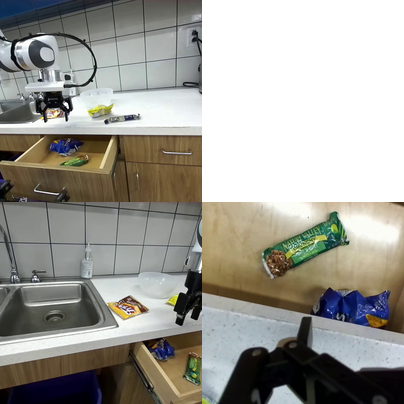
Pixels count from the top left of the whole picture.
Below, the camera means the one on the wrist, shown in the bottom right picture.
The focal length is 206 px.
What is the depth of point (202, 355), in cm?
19.7
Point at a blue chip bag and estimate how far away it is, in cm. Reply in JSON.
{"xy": [355, 308], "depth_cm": 30.7}
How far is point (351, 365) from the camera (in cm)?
22.0
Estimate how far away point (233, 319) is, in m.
0.19
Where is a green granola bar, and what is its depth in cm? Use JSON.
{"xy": [305, 245], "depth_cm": 31.0}
